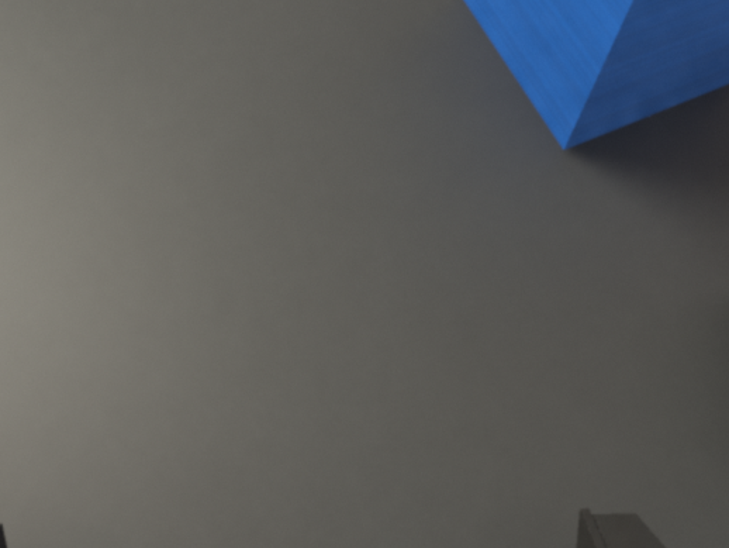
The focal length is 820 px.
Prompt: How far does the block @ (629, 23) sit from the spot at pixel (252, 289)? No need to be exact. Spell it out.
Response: seven centimetres

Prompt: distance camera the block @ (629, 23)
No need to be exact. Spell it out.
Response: thirteen centimetres

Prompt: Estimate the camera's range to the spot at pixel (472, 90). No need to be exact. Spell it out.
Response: sixteen centimetres

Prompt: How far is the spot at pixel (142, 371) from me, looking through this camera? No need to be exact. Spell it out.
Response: fourteen centimetres

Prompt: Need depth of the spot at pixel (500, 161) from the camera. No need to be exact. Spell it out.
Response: sixteen centimetres

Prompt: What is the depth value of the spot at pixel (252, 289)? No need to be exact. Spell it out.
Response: fourteen centimetres

